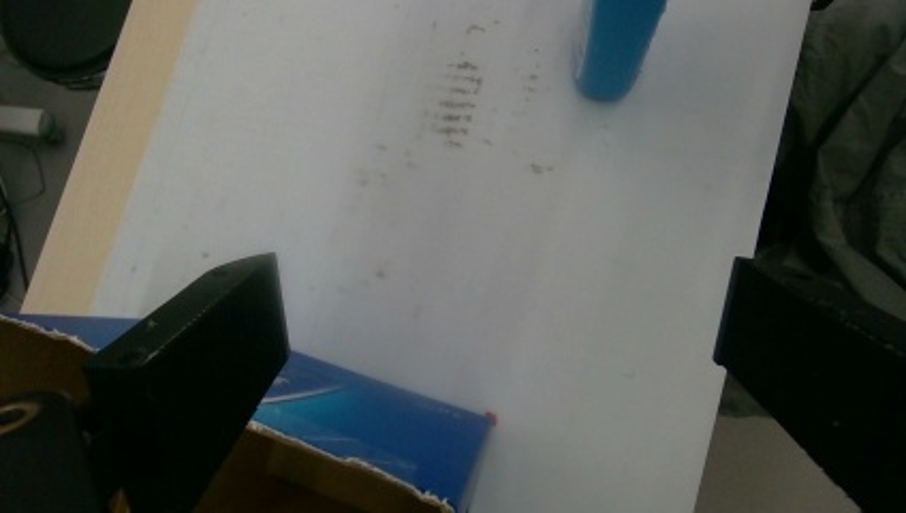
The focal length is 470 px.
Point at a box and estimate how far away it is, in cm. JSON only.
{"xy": [351, 445], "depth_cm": 20.2}
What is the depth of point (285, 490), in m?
0.35
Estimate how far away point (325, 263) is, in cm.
37.2
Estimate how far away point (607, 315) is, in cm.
33.4
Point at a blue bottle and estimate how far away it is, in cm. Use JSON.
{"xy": [620, 20], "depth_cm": 26.4}
